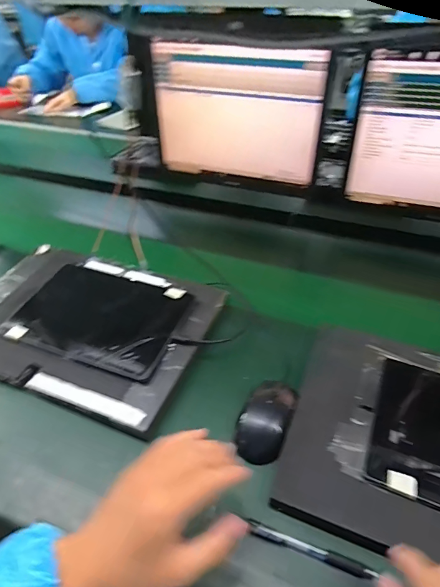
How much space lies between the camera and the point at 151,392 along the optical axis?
504 millimetres

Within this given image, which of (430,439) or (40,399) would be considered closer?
(40,399)

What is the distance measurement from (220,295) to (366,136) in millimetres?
383

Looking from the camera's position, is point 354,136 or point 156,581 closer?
point 156,581

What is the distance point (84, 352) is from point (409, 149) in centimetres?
62.2

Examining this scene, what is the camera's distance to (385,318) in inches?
29.03

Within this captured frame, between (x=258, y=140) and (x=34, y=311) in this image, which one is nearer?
(x=34, y=311)

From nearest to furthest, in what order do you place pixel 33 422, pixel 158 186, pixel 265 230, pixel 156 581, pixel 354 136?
pixel 156 581 < pixel 33 422 < pixel 354 136 < pixel 265 230 < pixel 158 186

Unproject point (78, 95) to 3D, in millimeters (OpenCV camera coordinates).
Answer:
(-552, -770, 1526)

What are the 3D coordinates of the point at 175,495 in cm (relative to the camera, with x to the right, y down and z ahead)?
(-3.5, 15.8, 30.7)

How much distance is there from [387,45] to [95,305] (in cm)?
58.9

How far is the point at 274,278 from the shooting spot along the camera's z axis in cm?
82.1

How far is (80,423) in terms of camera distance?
1.652 feet

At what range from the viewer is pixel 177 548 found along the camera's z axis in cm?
30.6

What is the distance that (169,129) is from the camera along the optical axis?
83.3 cm

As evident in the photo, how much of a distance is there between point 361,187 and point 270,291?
0.884 feet

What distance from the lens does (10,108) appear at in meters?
1.502

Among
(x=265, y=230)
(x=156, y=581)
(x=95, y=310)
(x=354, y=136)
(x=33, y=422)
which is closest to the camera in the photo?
(x=156, y=581)

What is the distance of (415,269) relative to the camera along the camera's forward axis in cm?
72.6

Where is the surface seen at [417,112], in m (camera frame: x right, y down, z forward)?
(0.320, -0.294, 0.637)

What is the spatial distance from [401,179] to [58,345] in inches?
25.47

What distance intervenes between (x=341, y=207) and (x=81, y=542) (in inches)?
30.24

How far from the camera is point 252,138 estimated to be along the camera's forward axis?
31.53 inches
